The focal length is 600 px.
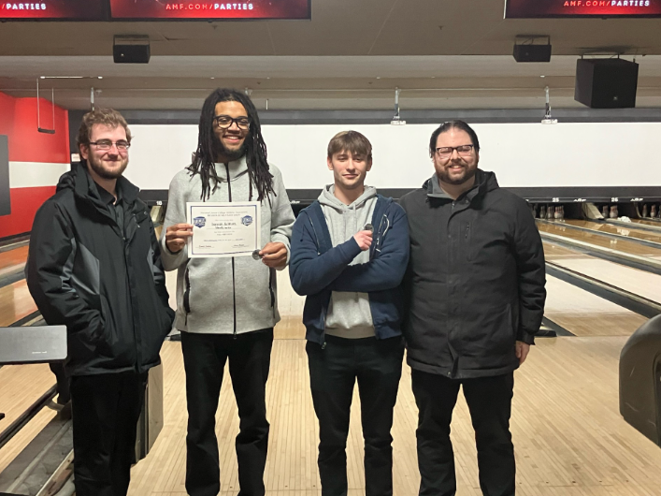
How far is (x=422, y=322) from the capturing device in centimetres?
163

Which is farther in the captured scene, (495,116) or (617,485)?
(495,116)

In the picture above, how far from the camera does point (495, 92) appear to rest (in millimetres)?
7822

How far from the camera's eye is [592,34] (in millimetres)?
4052

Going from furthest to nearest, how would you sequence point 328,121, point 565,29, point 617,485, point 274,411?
1. point 328,121
2. point 565,29
3. point 274,411
4. point 617,485

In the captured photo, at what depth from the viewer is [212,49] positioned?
450cm

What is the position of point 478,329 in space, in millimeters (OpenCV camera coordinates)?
(395, 219, 1599)

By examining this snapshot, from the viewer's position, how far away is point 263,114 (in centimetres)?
738

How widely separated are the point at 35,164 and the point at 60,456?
8.62 m

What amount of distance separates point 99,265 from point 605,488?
170cm

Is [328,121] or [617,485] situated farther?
[328,121]

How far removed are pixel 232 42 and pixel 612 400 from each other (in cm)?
337

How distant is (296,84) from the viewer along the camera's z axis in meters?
7.20

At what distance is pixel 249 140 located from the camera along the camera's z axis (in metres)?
1.69

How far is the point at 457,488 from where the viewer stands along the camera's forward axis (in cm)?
194

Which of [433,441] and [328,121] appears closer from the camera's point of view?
[433,441]

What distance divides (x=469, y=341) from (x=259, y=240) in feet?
2.05

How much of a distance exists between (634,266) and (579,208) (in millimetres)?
6228

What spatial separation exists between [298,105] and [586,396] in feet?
23.0

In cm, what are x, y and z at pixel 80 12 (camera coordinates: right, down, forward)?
(-124, -116, 296)

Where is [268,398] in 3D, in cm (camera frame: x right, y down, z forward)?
(-29, 70, 278)

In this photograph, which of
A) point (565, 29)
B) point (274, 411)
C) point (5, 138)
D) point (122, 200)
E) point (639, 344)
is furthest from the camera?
point (5, 138)

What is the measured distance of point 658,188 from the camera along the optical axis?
6.13m
